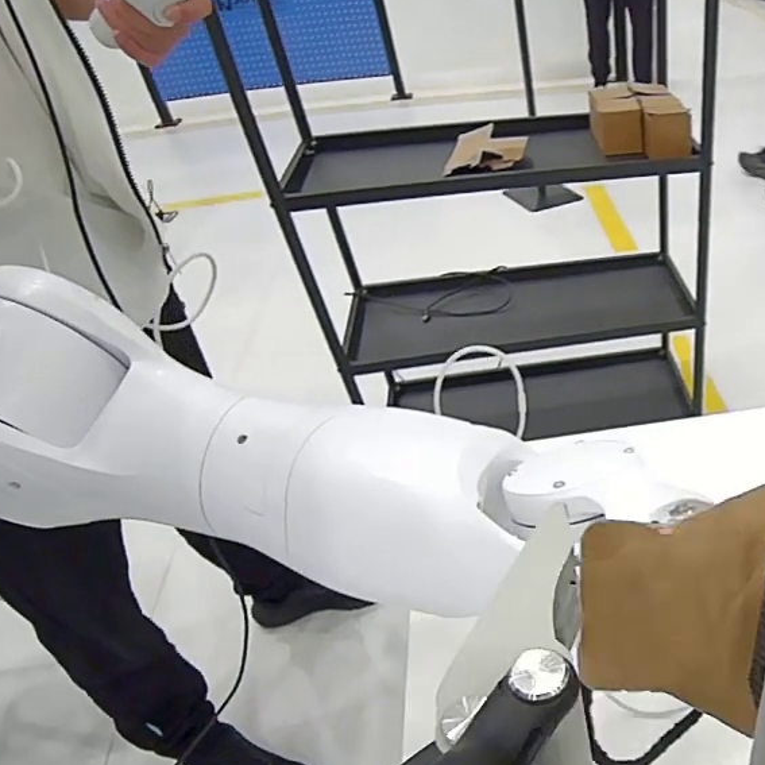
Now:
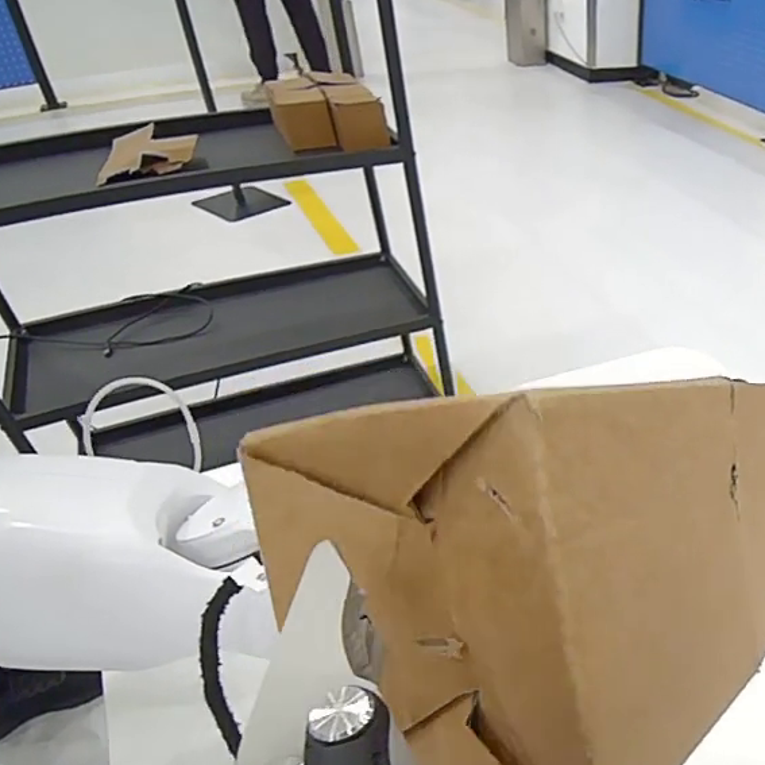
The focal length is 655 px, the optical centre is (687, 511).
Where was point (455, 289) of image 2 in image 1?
[722, 295]
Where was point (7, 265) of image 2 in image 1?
[358, 233]
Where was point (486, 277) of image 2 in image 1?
[746, 281]
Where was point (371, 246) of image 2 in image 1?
[651, 245]
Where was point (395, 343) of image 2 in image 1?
[656, 338]
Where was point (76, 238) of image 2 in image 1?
[418, 211]
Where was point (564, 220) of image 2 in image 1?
out of view
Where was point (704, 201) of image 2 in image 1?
out of view
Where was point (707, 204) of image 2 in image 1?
out of view
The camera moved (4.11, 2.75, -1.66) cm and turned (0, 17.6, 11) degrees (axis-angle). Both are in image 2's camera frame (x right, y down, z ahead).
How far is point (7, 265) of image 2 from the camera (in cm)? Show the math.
Match in image 1: (358, 233)
Lens distortion: too large to triangulate
Estimated depth ≈ 200.6 cm
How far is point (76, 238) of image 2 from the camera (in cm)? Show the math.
Match in image 1: (418, 211)
Lens distortion: too large to triangulate
Estimated depth ≈ 215.7 cm
